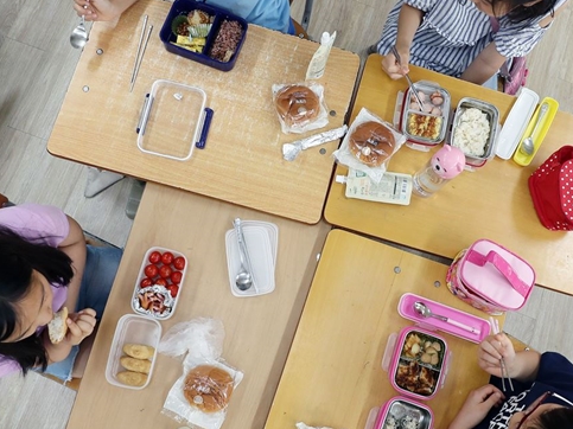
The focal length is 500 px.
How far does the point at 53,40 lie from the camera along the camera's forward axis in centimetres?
230

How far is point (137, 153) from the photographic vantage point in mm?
1398

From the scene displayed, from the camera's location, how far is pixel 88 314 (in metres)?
1.36

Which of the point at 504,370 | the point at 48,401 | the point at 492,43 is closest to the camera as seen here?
the point at 504,370

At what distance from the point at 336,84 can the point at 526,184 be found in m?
0.63

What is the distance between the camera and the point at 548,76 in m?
2.35

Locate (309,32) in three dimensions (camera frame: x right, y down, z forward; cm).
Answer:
(11, -86, 234)

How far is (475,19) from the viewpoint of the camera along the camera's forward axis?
5.07 feet

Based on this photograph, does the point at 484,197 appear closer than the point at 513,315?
Yes

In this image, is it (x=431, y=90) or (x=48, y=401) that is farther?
(x=48, y=401)

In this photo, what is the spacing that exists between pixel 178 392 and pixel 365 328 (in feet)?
1.73

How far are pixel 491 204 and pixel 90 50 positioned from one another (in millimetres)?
1237

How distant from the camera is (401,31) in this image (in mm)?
1578

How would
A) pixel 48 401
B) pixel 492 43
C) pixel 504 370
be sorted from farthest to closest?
1. pixel 48 401
2. pixel 492 43
3. pixel 504 370

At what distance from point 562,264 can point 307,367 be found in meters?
0.78

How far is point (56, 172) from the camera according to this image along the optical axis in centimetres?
218

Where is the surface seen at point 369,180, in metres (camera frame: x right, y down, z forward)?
(0.24, -0.10, 1.40)

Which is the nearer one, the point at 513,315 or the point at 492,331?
the point at 492,331

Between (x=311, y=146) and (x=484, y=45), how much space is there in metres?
0.78

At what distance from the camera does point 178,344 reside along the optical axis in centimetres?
134

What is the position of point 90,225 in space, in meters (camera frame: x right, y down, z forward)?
(-0.83, 0.05, 2.15)

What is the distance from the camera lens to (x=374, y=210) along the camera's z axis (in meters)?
1.41

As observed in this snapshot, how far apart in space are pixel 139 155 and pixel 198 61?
12.6 inches
